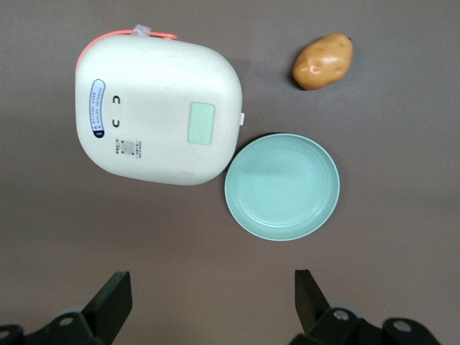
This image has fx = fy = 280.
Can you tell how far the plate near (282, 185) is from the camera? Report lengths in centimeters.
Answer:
49.9
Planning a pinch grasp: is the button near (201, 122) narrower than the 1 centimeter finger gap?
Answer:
No
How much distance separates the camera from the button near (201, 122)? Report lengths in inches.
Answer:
11.7
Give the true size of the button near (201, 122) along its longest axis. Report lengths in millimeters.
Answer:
44
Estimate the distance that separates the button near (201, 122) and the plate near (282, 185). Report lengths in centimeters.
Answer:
24.8
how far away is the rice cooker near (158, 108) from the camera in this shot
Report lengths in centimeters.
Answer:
29.5
